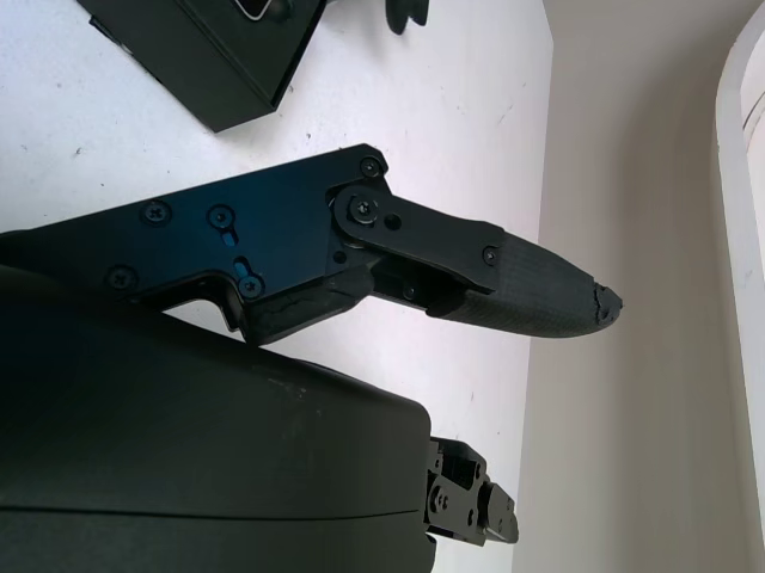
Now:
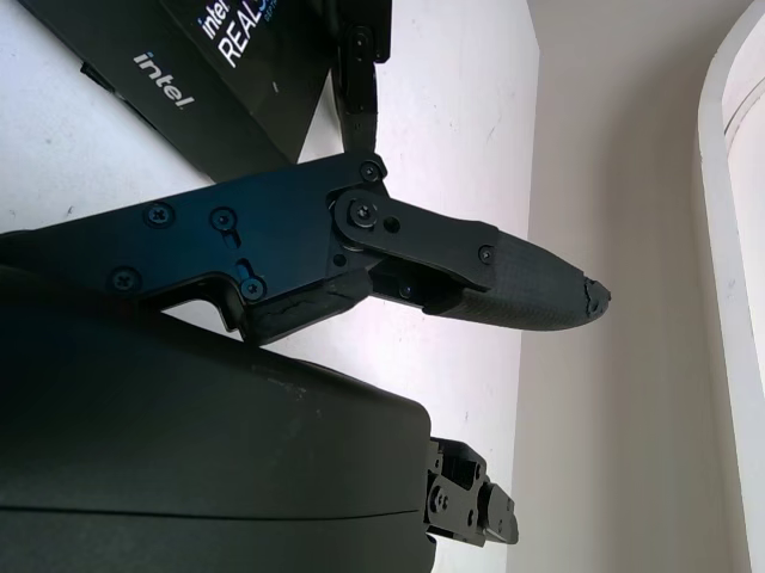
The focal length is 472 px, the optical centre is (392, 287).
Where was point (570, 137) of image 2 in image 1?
[586, 130]
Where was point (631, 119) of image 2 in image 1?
[648, 112]
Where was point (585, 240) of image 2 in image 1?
[598, 232]
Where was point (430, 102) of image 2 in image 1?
[440, 86]
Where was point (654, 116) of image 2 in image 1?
[671, 108]
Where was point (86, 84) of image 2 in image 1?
[94, 36]
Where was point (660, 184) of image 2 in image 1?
[676, 176]
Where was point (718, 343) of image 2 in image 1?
[731, 332]
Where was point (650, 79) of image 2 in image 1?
[669, 71]
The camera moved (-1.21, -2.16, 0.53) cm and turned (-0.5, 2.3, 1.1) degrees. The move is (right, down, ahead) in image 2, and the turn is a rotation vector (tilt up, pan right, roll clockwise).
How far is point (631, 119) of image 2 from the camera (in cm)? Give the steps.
In image 1: (648, 112)
Lens distortion: small
With the camera's turn undone = (648, 112) rotated by (0.5, -2.3, -1.1) degrees = (621, 106)
Shift in y = 106 - 119 = -13 px
Pixels from centre = 106 - 287 = -181 px
Depth = (focal length * move down - pixels from centre * move ahead) / shift = (472 * (-2.16) - (-181) * 0.53) / (-13) = (-1019.52 - (-95.93)) / (-13) = -923.59 / (-13) = 71.0 cm
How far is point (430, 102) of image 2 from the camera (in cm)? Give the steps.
In image 1: (440, 86)
Lens distortion: small
With the camera's turn undone = (440, 86) rotated by (0.5, -2.3, -1.1) degrees = (417, 81)
Shift in y = 81 - 102 = -21 px
Pixels from centre = 81 - 287 = -206 px
Depth = (focal length * move down - pixels from centre * move ahead) / shift = (472 * (-2.16) - (-206) * 0.53) / (-21) = (-1019.52 - (-109.18)) / (-21) = -910.34 / (-21) = 43.3 cm
